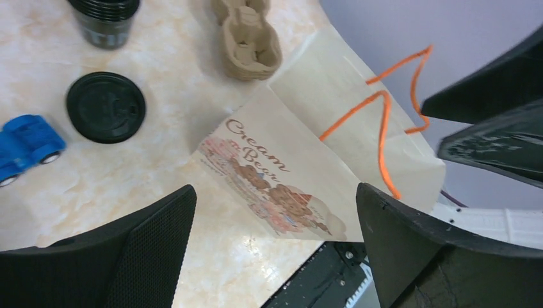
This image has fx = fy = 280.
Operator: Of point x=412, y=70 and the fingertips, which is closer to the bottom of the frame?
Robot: The fingertips
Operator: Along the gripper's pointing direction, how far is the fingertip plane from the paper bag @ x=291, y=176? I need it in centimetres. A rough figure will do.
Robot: About 10 cm
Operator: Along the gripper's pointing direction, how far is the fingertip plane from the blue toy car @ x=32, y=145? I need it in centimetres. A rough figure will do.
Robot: About 14 cm
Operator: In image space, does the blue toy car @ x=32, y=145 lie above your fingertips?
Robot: Yes
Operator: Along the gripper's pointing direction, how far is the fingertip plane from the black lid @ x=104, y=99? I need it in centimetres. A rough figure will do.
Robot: About 21 cm
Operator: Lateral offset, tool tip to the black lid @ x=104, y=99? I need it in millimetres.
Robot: Left by 230 mm
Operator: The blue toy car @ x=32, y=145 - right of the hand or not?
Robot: No
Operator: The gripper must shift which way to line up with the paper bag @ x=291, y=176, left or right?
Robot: Right
